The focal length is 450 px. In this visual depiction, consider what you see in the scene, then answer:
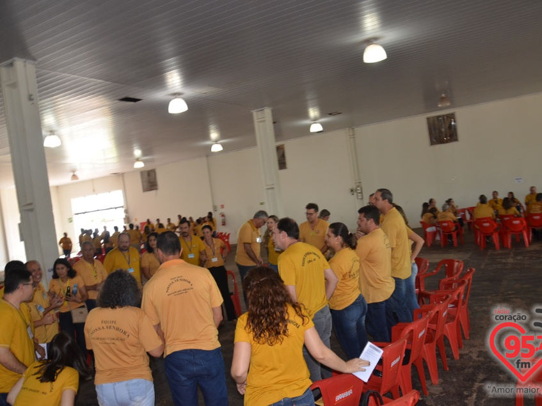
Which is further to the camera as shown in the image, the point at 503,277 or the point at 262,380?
the point at 503,277

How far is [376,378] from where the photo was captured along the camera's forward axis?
3.23 metres

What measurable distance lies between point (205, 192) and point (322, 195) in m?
5.41

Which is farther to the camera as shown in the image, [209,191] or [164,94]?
[209,191]

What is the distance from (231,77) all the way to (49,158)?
30.4 ft

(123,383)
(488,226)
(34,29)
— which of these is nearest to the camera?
(123,383)

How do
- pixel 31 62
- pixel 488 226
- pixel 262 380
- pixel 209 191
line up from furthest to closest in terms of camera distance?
pixel 209 191, pixel 488 226, pixel 31 62, pixel 262 380

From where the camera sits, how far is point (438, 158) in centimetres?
1484

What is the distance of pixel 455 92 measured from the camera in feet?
38.0

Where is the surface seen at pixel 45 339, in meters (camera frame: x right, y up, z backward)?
(-2.12, -1.28, -4.26)

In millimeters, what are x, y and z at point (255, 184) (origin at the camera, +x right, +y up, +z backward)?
(-656, 765, -18587)

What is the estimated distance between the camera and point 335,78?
28.1 ft

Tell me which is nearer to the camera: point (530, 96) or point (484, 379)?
point (484, 379)

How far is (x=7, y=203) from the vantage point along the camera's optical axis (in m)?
22.7

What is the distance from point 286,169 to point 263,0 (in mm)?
13219

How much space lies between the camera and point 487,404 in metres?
3.48

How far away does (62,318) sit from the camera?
5268mm

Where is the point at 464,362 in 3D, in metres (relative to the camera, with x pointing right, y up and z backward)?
(1.88, -1.54, -4.35)

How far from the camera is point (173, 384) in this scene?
2.90 m

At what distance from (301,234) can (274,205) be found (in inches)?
119

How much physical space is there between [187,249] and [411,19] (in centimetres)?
441

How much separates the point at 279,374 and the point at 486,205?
967 cm

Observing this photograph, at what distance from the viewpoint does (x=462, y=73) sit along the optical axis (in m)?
9.51
